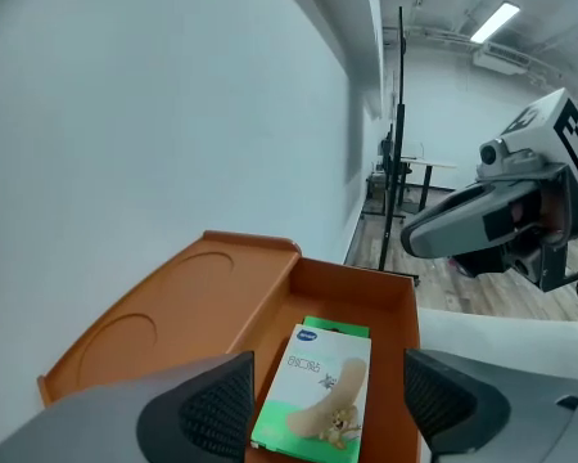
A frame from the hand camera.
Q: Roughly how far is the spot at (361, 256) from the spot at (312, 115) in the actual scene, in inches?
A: Roughly 67.5 in in a straight line.
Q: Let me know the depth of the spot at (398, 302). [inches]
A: The camera is 8.3 in from the spot at (398, 302).
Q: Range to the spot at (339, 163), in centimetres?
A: Roughly 124.5 cm from the viewpoint.
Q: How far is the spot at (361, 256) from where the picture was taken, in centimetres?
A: I'd say 207.8 cm.
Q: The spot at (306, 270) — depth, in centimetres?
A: 24.7 cm or so.
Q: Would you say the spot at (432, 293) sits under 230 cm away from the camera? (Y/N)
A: Y
